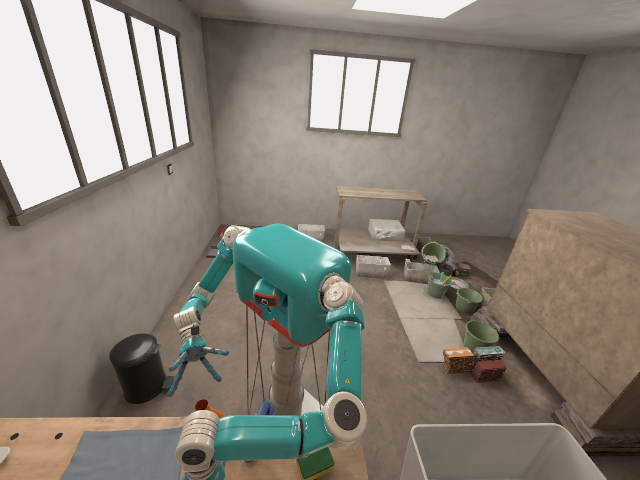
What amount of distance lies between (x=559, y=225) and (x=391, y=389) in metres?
1.601

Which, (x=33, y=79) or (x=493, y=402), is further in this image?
(x=493, y=402)

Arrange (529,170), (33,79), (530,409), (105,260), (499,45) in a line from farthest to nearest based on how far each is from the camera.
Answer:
(529,170) > (499,45) > (530,409) > (105,260) > (33,79)

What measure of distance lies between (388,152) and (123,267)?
330.8 cm

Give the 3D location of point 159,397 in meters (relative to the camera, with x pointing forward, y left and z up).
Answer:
(1.837, 1.047, -1.027)

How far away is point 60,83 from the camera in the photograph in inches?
53.36

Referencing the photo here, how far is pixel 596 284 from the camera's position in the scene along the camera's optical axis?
64.86 inches

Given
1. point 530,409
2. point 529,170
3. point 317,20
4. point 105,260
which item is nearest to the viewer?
point 105,260

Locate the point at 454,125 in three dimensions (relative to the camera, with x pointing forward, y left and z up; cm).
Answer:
(375.2, -179.2, 152.5)

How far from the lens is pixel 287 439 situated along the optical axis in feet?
1.776

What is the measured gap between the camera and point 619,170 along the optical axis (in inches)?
119.74

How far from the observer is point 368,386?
2015 mm

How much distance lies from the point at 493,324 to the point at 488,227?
2.535 metres

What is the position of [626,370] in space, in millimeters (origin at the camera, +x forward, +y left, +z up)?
(1482, -1612, -686)

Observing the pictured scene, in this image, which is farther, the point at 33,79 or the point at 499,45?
the point at 499,45

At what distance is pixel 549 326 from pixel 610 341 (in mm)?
381

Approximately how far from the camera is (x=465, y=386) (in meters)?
2.071

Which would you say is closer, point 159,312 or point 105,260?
point 105,260

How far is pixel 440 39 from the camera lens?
3.262m

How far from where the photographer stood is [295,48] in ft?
10.745

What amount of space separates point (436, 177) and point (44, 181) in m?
4.097

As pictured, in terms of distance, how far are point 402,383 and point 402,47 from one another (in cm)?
357.0

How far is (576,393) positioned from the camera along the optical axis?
1.737 m
